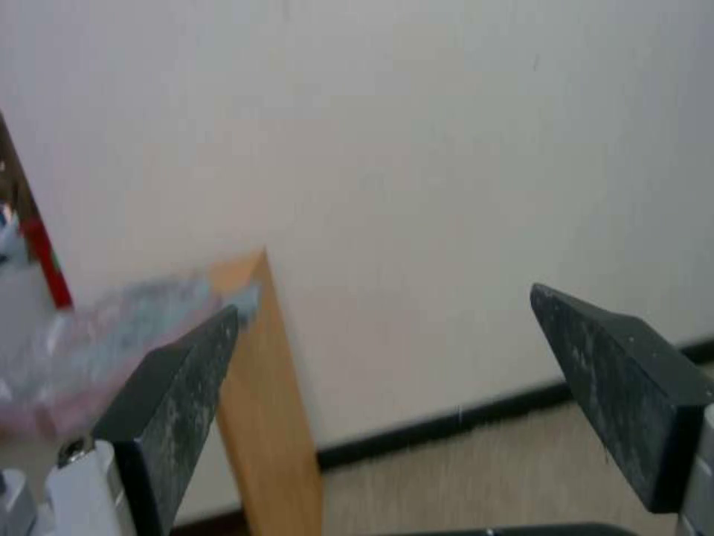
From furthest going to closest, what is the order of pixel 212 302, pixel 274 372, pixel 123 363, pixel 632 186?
1. pixel 632 186
2. pixel 274 372
3. pixel 212 302
4. pixel 123 363

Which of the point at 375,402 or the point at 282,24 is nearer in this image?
the point at 282,24

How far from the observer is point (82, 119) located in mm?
662

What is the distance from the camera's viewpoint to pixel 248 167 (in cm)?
69.3

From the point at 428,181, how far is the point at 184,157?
465 mm

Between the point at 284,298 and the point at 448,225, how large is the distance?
35.5 cm

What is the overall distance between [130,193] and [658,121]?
1.02 m

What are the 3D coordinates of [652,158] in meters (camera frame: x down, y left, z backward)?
(-0.166, -0.583, -0.712)

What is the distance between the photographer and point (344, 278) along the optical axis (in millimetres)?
758

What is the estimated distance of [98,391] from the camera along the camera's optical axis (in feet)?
1.16

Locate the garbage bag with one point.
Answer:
(97, 350)

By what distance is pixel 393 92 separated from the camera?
2.190 ft

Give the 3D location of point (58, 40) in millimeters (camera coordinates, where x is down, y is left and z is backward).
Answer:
(-301, 520, -629)

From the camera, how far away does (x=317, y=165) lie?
69.7 cm

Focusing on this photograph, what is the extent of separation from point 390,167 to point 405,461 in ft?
1.63

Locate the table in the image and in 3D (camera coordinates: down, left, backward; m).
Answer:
(268, 417), at (0.163, 0.133, -0.540)

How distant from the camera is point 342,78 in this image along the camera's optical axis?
658 mm

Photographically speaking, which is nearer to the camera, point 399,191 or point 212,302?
point 212,302

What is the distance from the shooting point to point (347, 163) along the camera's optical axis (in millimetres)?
698
